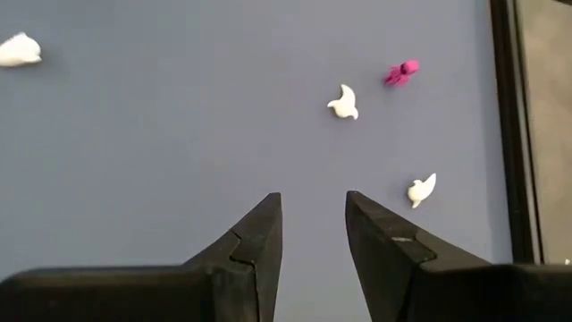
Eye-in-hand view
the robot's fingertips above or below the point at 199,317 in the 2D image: above
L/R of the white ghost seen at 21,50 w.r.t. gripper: left
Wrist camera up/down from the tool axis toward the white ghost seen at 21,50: up
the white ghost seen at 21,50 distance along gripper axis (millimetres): 98
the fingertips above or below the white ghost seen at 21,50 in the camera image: below
